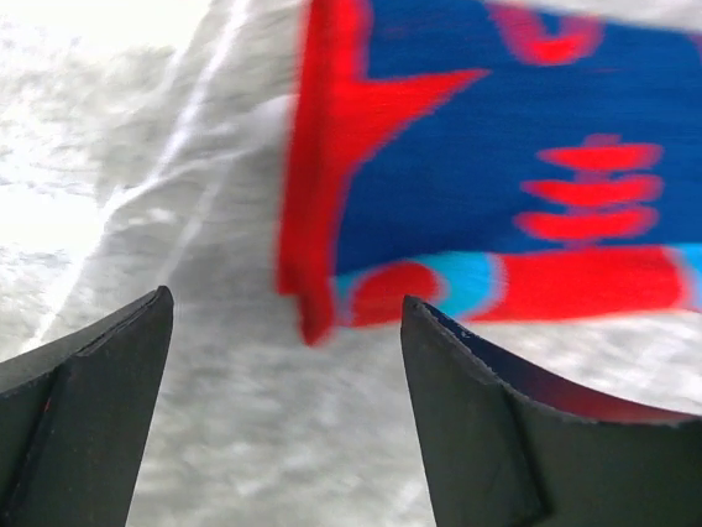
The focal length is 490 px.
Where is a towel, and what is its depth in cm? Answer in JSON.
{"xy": [494, 157], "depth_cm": 19.7}
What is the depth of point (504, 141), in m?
0.197
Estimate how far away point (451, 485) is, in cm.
9.9
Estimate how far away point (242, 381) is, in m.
0.210
